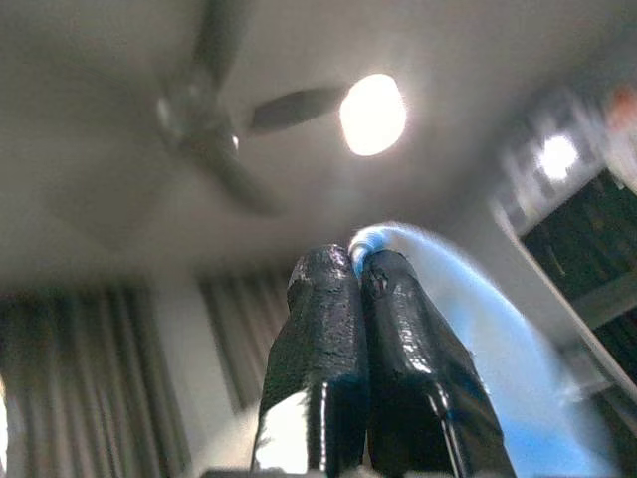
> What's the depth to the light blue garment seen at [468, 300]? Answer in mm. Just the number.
114
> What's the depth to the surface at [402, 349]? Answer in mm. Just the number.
62
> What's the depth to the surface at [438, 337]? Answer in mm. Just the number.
64
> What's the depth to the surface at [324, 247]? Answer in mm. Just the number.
88
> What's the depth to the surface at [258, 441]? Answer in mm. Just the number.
61
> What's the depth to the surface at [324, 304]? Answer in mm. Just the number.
70
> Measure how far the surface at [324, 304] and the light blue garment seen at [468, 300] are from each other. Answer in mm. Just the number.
61
